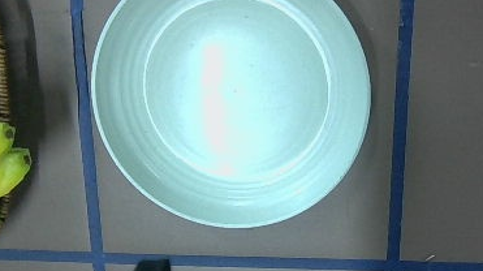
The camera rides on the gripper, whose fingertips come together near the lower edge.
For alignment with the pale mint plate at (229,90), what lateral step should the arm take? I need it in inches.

Close to 3.1 in to the left.

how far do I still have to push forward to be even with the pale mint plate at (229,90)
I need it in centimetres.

The pale mint plate at (229,90): 29.1 cm.

